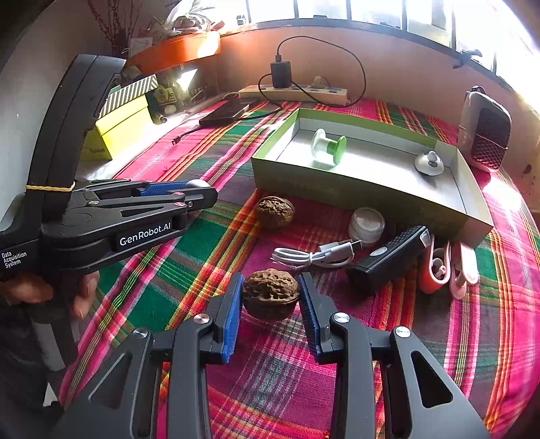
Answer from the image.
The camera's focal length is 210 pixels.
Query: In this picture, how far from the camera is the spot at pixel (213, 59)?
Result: It's 446 mm away.
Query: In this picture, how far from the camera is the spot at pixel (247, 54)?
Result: It's 444 mm away.
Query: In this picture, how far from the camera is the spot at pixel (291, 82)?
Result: It's 407 mm away.
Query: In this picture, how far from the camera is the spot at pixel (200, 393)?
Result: It's 44 mm away.
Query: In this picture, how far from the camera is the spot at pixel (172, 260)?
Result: It's 158 mm away.
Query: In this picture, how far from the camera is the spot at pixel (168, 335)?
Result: It's 70 mm away.
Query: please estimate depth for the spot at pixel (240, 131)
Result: Around 300 mm.
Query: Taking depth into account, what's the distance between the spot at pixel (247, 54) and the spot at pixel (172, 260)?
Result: Just about 596 mm.
